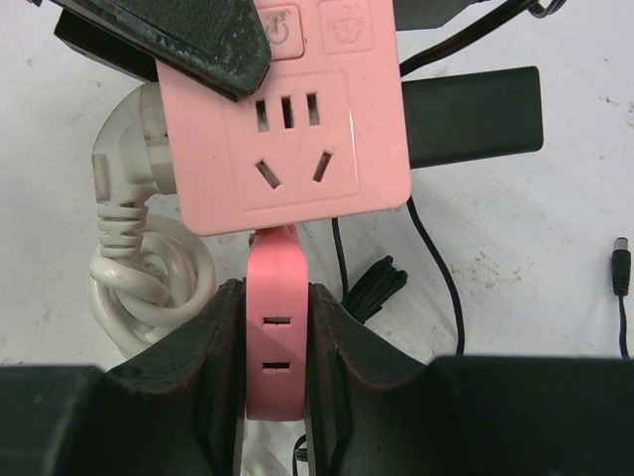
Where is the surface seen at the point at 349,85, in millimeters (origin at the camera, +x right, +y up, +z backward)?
(8, 38, -107)

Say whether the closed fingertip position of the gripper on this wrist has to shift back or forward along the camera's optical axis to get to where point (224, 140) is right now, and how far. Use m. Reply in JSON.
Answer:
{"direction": "back", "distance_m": 0.044}

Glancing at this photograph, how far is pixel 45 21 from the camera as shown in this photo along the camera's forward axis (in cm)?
34.2

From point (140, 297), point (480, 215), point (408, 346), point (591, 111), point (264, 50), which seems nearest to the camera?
point (264, 50)

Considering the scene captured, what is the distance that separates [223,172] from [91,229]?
0.207 metres

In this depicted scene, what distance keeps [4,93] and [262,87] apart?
32.5 cm

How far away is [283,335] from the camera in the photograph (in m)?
0.117

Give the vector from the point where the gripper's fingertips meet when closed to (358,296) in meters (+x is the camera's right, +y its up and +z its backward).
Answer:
(0.037, -0.014, -0.092)

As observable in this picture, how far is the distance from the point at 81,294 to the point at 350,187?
0.218 meters

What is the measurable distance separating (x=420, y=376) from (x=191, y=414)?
0.119 ft

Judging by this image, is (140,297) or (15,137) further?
(15,137)

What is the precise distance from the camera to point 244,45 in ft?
0.311

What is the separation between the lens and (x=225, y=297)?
0.120m

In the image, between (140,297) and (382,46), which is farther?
(140,297)

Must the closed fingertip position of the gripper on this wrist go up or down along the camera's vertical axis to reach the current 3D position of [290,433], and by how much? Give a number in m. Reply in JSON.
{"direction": "down", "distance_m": 0.084}

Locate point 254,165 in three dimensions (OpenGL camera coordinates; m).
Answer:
(-0.016, 0.018, -0.107)

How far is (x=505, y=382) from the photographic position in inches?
1.34

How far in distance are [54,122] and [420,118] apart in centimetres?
29.0

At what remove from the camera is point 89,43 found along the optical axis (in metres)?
0.146

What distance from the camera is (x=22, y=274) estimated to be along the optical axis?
0.862 ft

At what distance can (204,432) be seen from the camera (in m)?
0.071

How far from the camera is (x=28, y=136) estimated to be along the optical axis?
301mm

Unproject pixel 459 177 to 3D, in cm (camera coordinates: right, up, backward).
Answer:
(8.7, 3.7, -27.1)

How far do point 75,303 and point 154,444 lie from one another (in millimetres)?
242

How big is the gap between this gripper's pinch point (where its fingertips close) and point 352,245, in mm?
117

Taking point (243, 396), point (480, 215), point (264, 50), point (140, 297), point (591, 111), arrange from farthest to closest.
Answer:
point (591, 111)
point (480, 215)
point (140, 297)
point (243, 396)
point (264, 50)

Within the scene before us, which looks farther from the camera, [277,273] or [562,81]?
[562,81]
